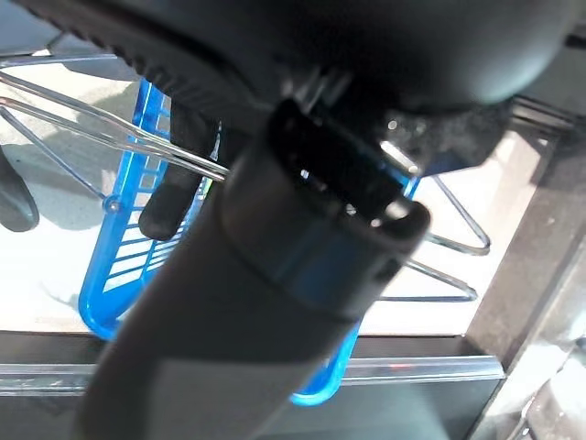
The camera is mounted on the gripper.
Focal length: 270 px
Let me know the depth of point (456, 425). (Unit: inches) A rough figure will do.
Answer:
I'd say 27 in.
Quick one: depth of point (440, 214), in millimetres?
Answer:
The camera is 568 mm from point (440, 214).
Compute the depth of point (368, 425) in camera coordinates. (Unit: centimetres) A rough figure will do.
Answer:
60 cm or so.
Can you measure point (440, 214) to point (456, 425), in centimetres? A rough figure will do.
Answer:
Just about 54 cm.
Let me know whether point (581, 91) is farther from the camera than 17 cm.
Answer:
yes
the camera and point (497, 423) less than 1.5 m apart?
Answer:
yes
